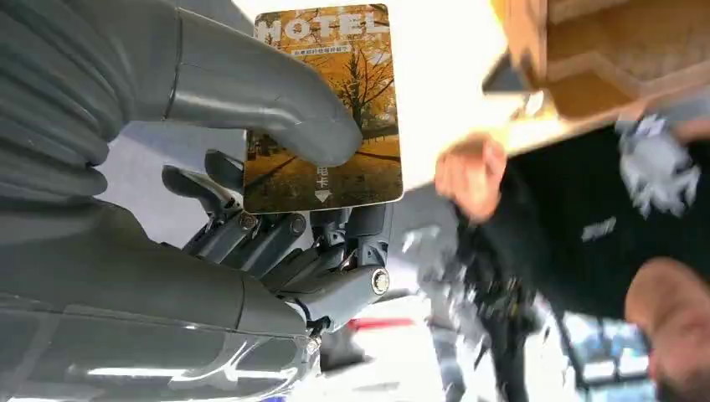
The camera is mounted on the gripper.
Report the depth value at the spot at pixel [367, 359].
approximately 138.4 cm

